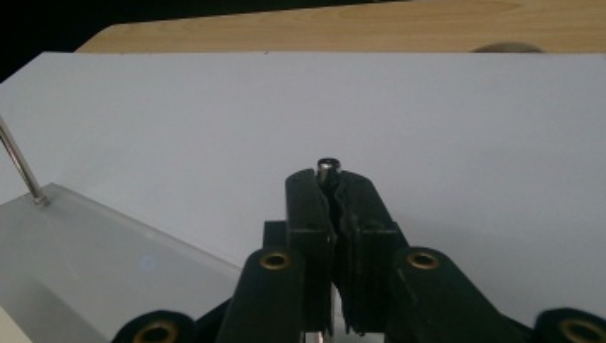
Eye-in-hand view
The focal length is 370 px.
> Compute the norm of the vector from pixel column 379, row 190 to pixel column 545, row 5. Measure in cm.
18.5 centimetres
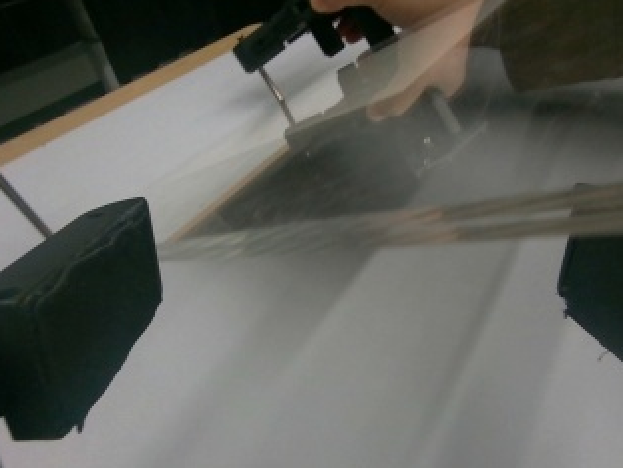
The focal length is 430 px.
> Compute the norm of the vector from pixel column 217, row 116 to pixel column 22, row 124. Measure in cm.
162.1 centimetres
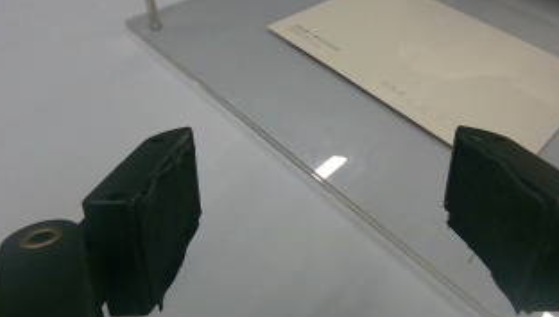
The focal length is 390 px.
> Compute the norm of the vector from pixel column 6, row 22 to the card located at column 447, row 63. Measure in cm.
29.8 centimetres
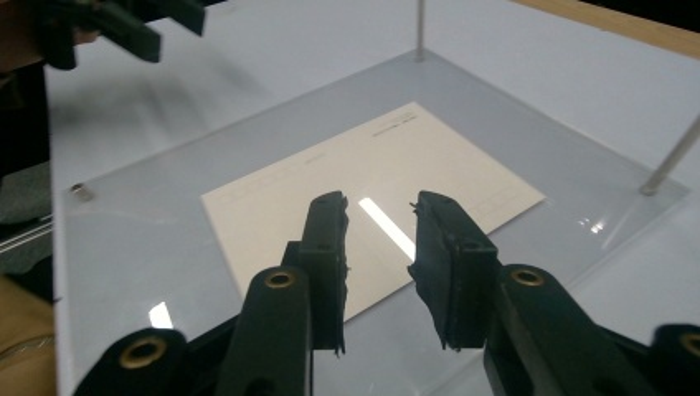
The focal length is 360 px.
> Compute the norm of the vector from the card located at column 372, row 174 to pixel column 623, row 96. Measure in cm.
21.3 centimetres
